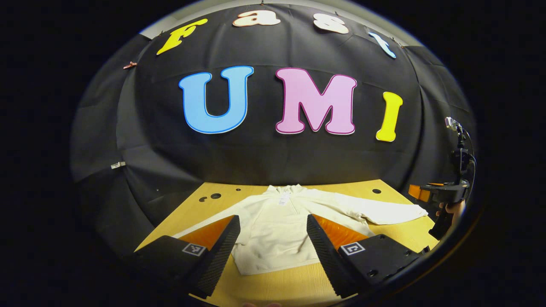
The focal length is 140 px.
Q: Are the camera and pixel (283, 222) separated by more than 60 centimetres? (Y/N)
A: N
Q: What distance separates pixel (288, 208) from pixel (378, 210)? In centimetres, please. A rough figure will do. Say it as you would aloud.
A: Thirty-eight centimetres
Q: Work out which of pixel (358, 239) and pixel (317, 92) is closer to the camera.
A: Pixel (358, 239)
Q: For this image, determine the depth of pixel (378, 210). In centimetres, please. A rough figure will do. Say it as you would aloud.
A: Thirty-eight centimetres
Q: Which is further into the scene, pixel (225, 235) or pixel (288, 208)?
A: Pixel (288, 208)
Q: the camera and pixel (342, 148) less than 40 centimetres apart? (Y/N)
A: N
